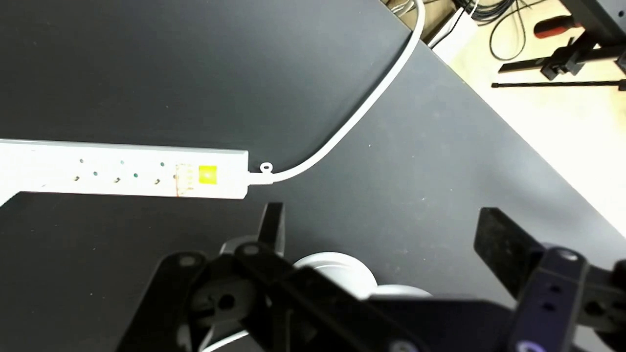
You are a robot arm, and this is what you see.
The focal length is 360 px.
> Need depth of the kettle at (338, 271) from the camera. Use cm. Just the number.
44.6
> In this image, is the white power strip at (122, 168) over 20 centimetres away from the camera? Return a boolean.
true
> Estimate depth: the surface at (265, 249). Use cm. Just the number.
11.6
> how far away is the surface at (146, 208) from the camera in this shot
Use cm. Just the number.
42.5
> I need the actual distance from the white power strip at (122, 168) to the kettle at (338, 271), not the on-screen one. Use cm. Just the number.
27.5
